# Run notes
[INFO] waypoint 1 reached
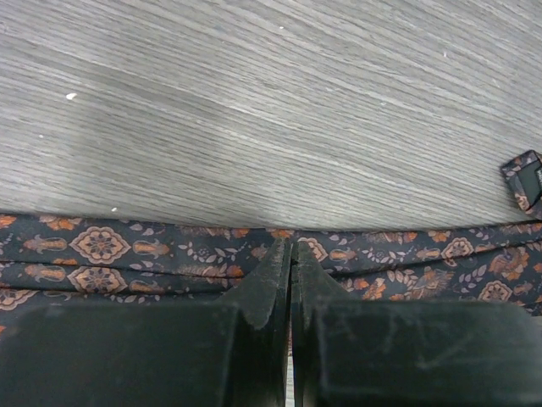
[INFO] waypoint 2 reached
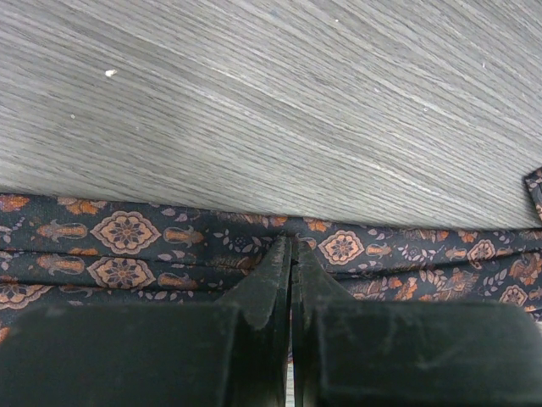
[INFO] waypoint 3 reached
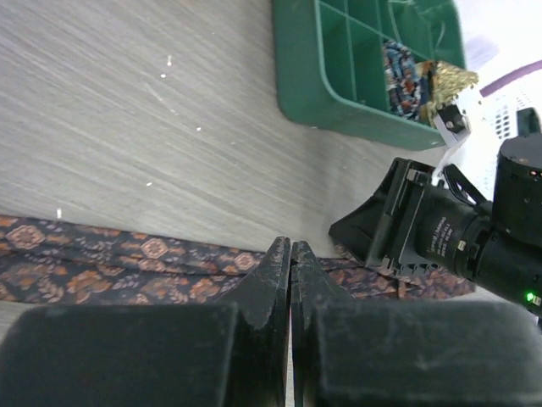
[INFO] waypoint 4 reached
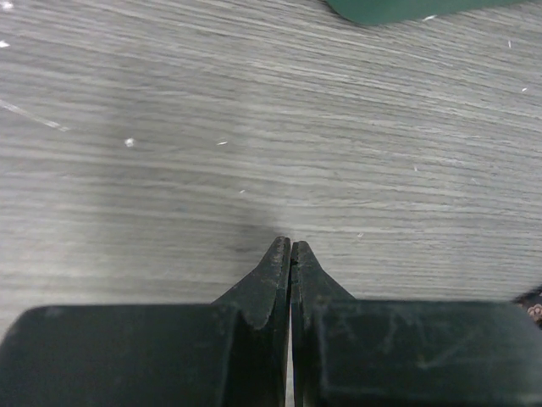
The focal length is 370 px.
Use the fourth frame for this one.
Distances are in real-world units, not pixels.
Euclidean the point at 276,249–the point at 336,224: 4 cm.
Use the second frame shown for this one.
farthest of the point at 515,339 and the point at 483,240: The point at 483,240.
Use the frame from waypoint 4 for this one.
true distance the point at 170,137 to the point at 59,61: 5 cm.
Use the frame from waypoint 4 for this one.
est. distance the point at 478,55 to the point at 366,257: 12 cm.
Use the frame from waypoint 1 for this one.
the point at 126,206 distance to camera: 15 cm.
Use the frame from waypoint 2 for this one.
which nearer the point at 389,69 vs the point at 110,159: The point at 110,159.
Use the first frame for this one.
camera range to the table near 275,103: 16 cm.
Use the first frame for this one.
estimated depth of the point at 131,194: 15 cm.
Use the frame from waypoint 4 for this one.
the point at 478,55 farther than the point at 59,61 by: 3 cm.
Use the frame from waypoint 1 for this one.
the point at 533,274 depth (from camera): 19 cm.
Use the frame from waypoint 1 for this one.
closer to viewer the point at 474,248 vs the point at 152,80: The point at 152,80.
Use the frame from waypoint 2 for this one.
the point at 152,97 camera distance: 13 cm.
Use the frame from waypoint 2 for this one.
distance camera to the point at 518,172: 19 cm.
